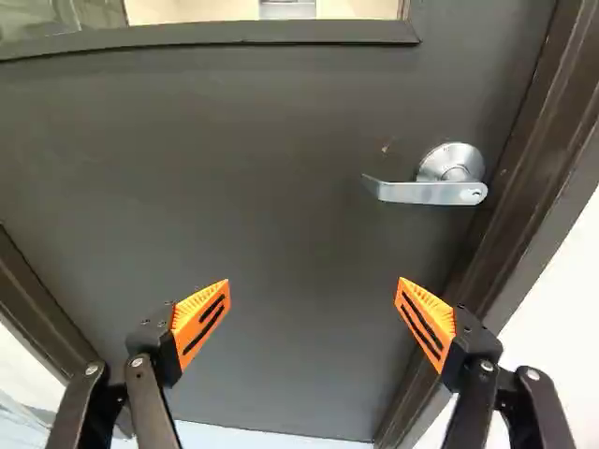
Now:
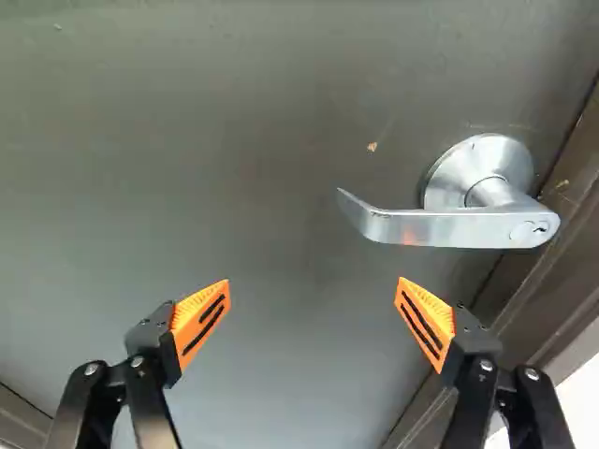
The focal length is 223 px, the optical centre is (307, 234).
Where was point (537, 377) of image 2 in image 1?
on the gripper
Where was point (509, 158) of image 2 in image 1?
[468, 156]
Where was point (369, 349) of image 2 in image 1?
[378, 299]
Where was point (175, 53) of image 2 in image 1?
[277, 94]
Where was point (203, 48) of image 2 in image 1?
[293, 92]
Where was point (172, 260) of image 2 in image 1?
[249, 220]
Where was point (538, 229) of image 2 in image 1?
[475, 193]
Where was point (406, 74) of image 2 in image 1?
[405, 108]
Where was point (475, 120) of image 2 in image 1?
[446, 134]
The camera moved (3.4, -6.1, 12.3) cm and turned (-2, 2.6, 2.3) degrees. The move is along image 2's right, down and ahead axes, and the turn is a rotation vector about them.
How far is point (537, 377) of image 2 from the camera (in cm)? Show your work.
Match in image 1: it moves with the camera, so can't triangulate
Depth by eye: about 9.5 cm
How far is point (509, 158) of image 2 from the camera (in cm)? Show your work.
Match in image 1: (468, 156)
Lens distortion: small
Without the rotation = (468, 156) rotated by (2, -2.6, -2.3) degrees = (452, 144)
Shift in x = 452 - 509 = -57 px
Pixels from centre = 452 - 307 = 145 px
Depth = (focal length * move right - pixels from centre * move ahead) / shift = (223 * 3.4 - 145 * 12.3) / (-57) = (758.2 - 1783.5) / (-57) = -1025.3 / (-57) = 18.0 cm
